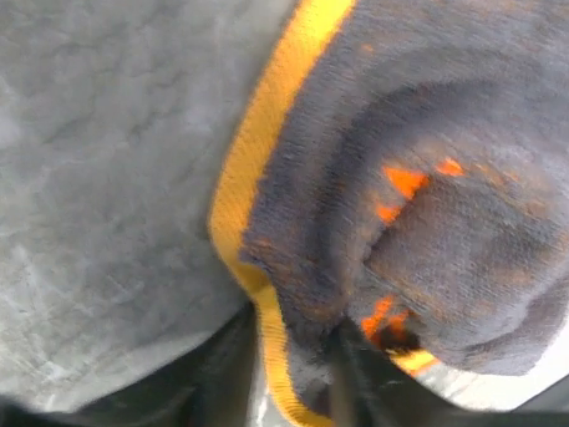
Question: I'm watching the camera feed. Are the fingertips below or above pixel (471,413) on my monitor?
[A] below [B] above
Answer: B

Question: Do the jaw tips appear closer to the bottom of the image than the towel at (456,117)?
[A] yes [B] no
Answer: A

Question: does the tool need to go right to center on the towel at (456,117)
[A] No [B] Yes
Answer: B

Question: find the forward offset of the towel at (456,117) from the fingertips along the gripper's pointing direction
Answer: 11 mm

